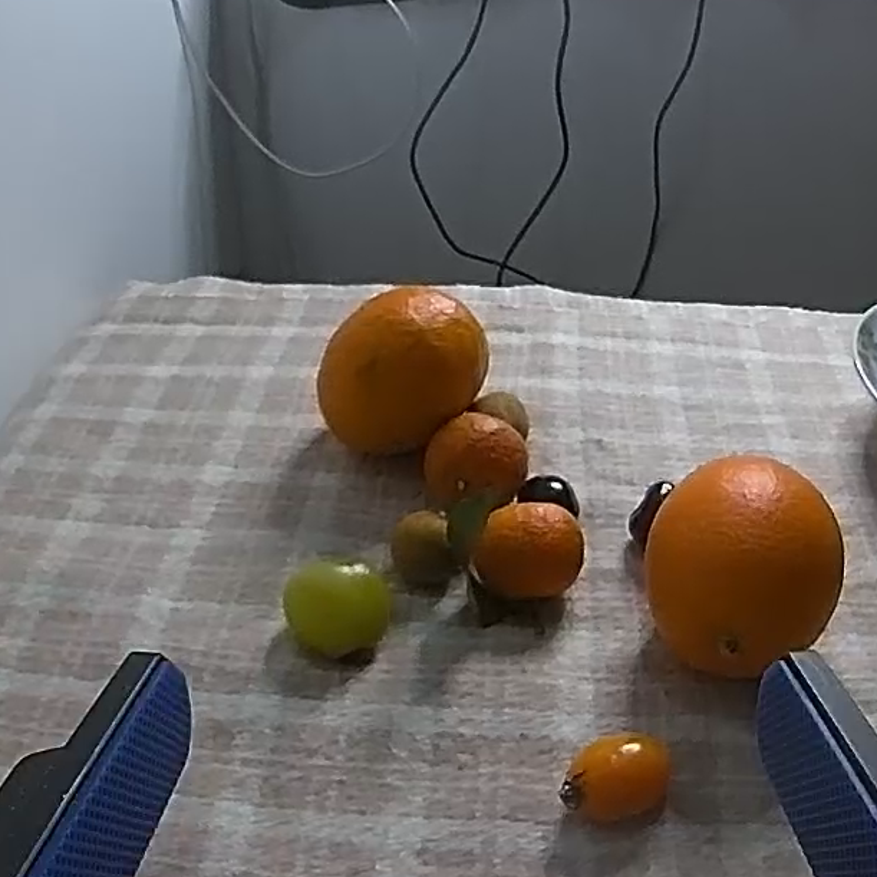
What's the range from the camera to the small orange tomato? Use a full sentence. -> From where the picture was taken, the small orange tomato is about 0.221 meters away.
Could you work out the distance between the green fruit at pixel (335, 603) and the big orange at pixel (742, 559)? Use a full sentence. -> From the green fruit at pixel (335, 603) to the big orange at pixel (742, 559) it is 0.126 meters.
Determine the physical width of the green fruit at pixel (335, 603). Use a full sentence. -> The green fruit at pixel (335, 603) is approximately 0.035 meters in width.
